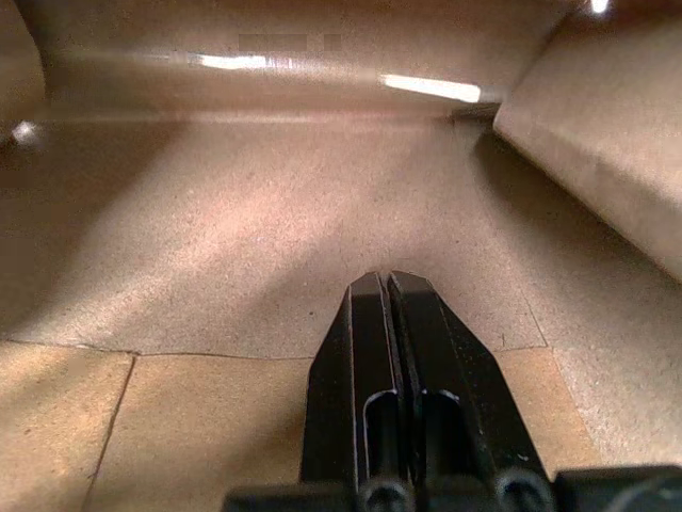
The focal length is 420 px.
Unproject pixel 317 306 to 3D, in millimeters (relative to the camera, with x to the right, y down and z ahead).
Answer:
(-4, 12, 103)

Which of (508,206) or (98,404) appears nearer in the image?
(98,404)

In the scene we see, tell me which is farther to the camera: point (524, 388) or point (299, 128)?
point (299, 128)

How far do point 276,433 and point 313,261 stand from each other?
43 mm

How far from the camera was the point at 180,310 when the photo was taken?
100mm

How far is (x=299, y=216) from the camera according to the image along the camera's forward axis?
116 millimetres

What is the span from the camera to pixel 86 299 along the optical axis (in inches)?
3.91

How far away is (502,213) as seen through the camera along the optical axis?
0.12m

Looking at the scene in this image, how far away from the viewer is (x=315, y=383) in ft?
0.22

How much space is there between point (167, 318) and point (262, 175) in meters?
0.05

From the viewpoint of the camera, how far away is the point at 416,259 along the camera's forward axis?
0.364 feet

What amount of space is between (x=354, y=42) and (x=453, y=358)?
0.302 feet

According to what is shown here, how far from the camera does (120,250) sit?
10.7 cm

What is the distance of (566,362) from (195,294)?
0.09m

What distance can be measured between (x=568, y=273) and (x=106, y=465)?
0.12 metres

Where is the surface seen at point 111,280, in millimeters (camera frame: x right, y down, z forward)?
(-55, 6, 103)

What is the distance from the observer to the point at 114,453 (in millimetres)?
80

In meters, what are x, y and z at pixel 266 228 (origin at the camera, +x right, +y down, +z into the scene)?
(-0.019, -0.007, 0.114)

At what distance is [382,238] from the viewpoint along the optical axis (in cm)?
11.4

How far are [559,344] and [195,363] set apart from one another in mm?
85
